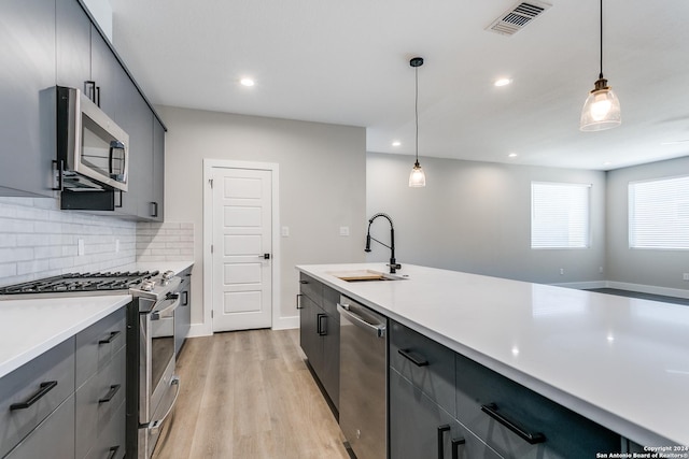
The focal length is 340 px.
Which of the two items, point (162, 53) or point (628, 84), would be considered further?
point (628, 84)

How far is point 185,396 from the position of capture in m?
2.42

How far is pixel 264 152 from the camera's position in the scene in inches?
165

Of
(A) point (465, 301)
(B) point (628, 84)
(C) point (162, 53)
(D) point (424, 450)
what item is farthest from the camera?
(B) point (628, 84)

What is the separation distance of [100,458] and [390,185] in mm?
5528

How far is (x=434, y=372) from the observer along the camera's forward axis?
104cm

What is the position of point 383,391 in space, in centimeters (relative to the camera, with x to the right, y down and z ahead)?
(16, 65, 136)

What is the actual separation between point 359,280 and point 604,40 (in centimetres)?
263

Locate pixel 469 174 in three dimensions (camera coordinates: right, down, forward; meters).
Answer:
(2.53, -1.11, 6.81)

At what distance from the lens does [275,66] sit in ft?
9.78

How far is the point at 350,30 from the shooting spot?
96.9 inches

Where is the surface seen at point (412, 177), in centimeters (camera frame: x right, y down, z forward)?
(65, -49, 318)

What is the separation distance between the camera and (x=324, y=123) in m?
4.45

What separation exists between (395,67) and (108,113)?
7.35ft

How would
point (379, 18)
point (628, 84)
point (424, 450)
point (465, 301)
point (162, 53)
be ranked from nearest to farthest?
point (424, 450)
point (465, 301)
point (379, 18)
point (162, 53)
point (628, 84)

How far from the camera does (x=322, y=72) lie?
309 centimetres

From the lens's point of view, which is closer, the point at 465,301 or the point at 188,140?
the point at 465,301

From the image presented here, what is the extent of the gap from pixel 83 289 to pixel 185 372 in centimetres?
161

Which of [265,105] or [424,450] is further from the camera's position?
[265,105]

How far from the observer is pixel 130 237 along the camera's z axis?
3.53m

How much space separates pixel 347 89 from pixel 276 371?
9.09 ft

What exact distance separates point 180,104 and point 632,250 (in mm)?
8863
